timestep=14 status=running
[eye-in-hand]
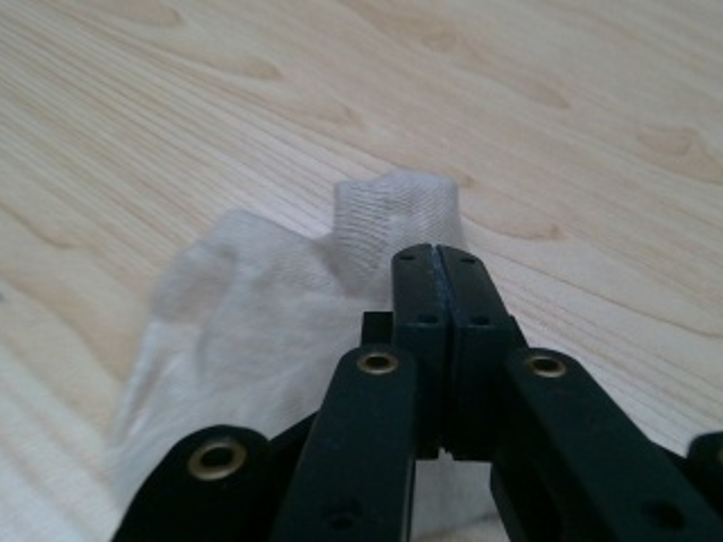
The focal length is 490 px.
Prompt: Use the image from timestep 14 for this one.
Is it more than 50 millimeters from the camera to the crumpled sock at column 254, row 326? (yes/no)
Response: Yes.

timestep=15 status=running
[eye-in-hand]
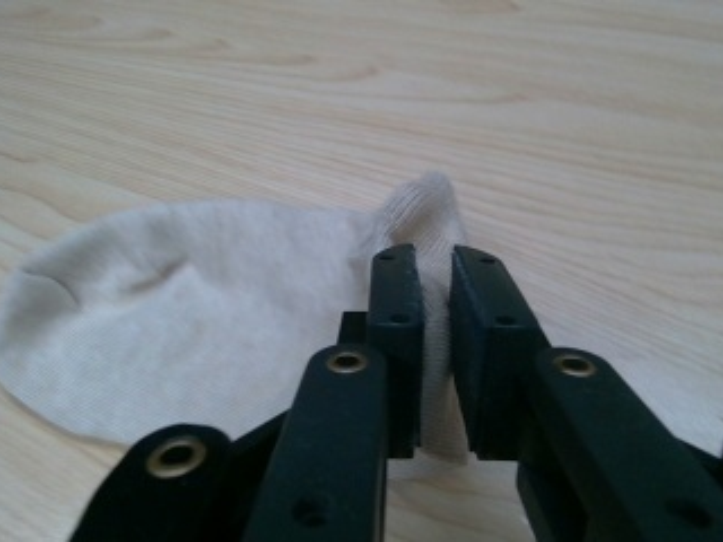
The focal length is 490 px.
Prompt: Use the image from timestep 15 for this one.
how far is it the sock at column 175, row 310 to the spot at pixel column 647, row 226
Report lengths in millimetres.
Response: 153

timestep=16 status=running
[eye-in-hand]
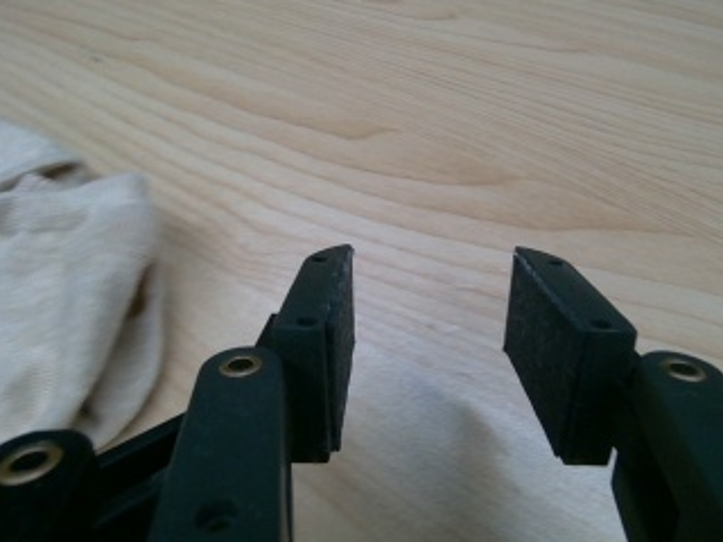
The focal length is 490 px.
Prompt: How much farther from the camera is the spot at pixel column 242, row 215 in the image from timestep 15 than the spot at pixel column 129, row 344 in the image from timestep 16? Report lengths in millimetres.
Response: 37

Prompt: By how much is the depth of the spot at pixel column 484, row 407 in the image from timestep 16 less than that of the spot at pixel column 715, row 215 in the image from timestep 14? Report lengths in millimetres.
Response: 44

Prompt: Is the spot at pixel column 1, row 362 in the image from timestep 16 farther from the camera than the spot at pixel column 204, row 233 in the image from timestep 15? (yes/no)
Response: No.

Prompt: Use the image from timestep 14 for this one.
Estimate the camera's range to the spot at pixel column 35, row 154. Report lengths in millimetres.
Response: 164

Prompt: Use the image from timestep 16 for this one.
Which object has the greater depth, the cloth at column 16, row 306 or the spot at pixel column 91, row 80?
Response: spot at pixel column 91, row 80

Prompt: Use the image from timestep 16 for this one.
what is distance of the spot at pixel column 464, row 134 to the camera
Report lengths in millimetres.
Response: 185

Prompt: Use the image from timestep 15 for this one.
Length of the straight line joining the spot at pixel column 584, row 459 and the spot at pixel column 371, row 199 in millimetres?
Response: 131

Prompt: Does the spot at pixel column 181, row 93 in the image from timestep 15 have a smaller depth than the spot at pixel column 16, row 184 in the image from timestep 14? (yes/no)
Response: No.

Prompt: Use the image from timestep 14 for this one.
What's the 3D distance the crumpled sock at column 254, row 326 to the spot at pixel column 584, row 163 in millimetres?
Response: 130

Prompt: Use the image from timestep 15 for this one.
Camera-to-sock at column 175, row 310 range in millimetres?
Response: 156

